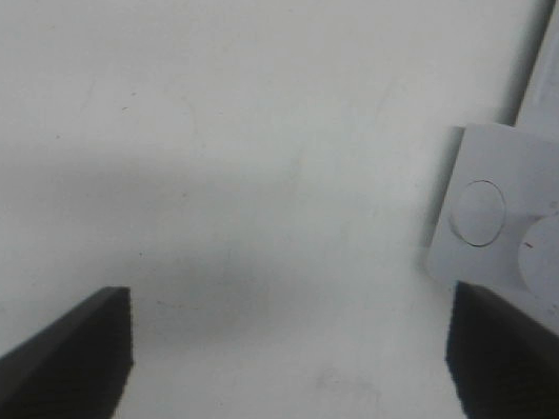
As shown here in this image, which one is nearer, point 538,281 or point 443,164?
point 538,281

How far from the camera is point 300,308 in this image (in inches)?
12.31

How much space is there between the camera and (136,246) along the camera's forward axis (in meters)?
0.266

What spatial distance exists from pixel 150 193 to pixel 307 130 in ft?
0.289

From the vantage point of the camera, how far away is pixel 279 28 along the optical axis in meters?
0.257

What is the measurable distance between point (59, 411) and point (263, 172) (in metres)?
0.199

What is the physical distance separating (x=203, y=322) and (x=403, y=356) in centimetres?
14.3

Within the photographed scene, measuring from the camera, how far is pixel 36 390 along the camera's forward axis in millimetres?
79

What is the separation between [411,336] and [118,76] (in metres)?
0.243

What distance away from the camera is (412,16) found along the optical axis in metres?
0.279

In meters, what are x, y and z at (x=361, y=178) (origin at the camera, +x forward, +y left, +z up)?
(0.300, -0.047, 0.018)

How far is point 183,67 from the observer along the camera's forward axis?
9.72 inches

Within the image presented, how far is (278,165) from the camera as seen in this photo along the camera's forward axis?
0.917ft

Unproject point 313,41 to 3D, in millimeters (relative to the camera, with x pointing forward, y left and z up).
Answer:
(265, -17, 86)

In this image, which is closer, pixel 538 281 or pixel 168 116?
pixel 538 281

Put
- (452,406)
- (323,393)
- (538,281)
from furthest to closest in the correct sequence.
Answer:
1. (452,406)
2. (323,393)
3. (538,281)

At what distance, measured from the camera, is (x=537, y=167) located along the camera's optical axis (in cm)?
25.0

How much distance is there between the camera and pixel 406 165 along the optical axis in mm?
308

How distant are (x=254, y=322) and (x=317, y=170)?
9.5cm

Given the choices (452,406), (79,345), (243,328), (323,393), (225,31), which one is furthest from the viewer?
(452,406)

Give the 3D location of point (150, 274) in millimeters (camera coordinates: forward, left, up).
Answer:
(273, 66, -33)

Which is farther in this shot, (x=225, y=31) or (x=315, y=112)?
(x=315, y=112)

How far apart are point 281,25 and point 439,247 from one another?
0.155m
